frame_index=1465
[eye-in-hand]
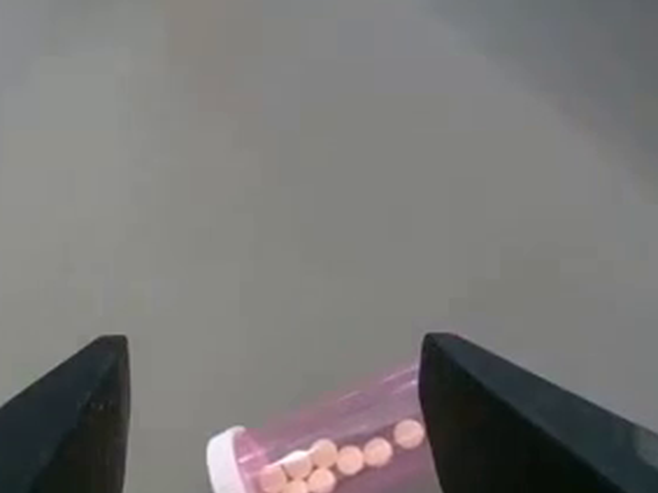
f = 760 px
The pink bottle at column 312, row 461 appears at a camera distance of 17.1 centimetres.
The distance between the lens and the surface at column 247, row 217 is 22.9 centimetres.
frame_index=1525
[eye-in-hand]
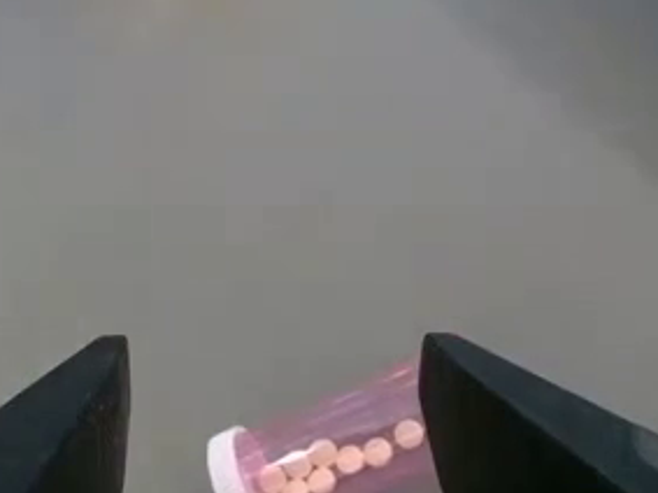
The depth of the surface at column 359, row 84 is 23.7 centimetres.
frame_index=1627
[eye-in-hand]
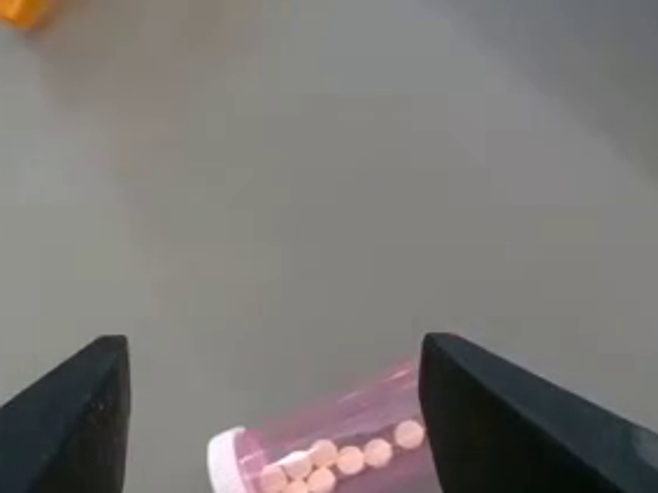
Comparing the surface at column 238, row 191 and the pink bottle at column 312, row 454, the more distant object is the surface at column 238, row 191.
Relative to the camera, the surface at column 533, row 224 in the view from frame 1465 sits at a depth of 19.7 centimetres.
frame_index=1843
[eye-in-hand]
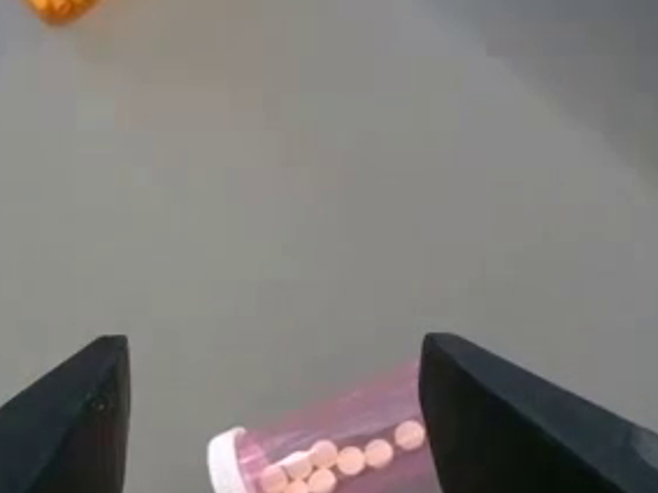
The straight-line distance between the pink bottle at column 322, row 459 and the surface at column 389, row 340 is 3.9 centimetres.
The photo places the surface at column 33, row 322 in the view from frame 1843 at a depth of 24.2 centimetres.
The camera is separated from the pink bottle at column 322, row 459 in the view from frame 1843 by 17.2 centimetres.
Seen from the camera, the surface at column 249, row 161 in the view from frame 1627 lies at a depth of 23.8 centimetres.
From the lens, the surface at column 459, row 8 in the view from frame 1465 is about 23.6 centimetres away.
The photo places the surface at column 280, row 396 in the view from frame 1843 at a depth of 20.0 centimetres.
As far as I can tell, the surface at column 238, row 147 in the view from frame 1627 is 24.3 centimetres from the camera.
